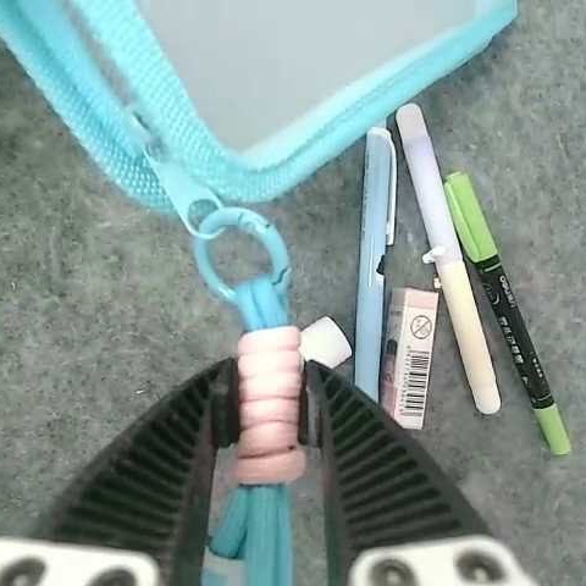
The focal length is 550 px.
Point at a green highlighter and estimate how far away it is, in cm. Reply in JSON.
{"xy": [471, 226], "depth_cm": 24.5}
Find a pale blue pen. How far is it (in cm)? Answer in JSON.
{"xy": [379, 204], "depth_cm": 23.3}
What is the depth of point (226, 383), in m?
0.120
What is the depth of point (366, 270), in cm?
23.2
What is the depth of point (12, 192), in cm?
20.5
